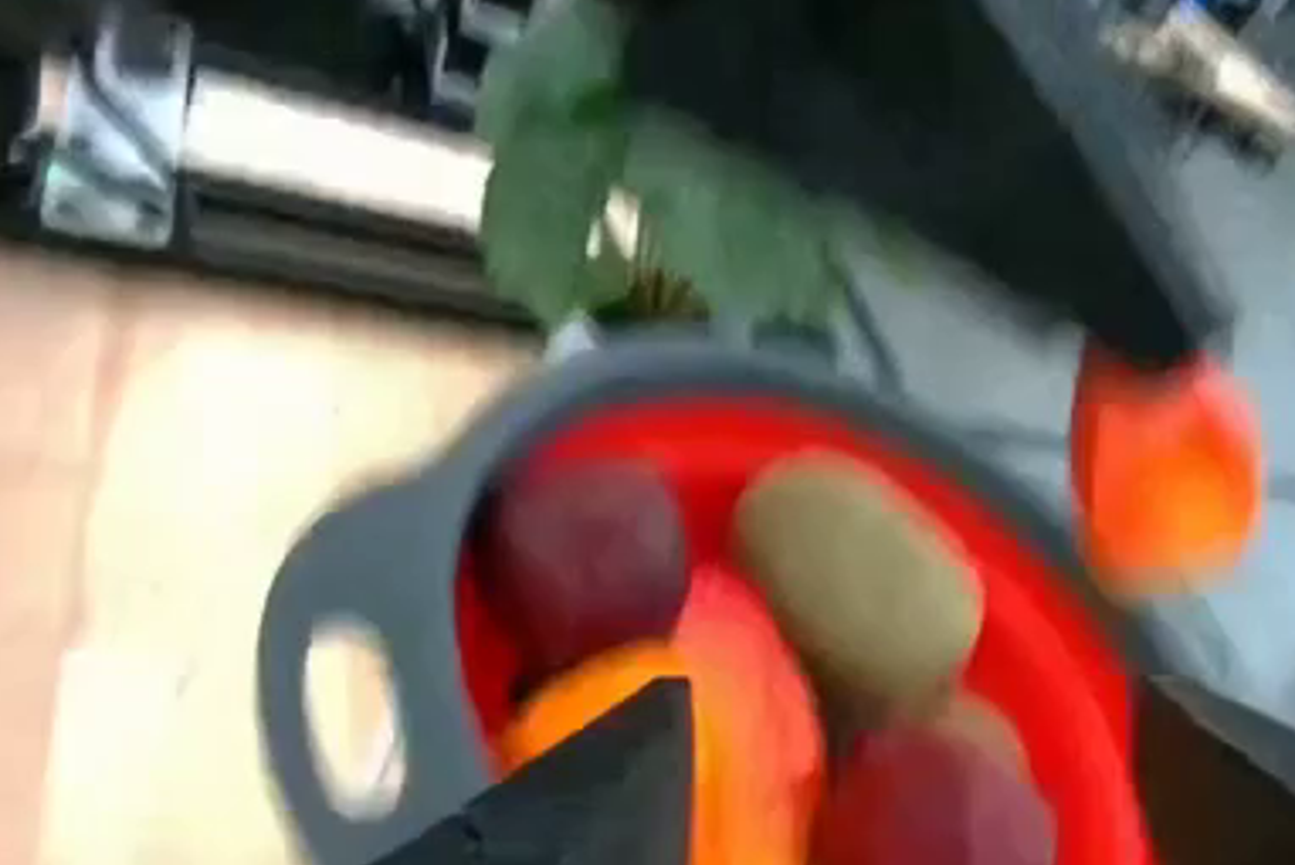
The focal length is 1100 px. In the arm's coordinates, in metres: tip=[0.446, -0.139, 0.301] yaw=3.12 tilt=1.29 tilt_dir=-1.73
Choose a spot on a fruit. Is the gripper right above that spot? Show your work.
Fruit: pixel (855, 578)
Going straight down, the gripper lands: below the picture
Gap right in the picture: about 0.042 m
Gap up in the picture: about 0.128 m
Picture right, in the arm's axes = (cos(yaw), sin(yaw)) = (cos(3.12), sin(3.12)) = (-1.000, 0.022)
Picture up, in the arm's axes = (-sin(yaw), cos(yaw)) = (-0.022, -1.000)
Move = gap right * picture right + gap up * picture up = 0.042 * (-1.000, 0.022) + 0.128 * (-0.022, -1.000) = (-0.045, -0.127) m
Target = tip + move = (0.446, -0.139) + (-0.045, -0.127) = (0.401, -0.266) m
Distance to move = sqrt((-0.045)^2 + (-0.127)^2) = 0.135 m
Lined up (within 0.02 m)? 0.135 >= 0.02, so no
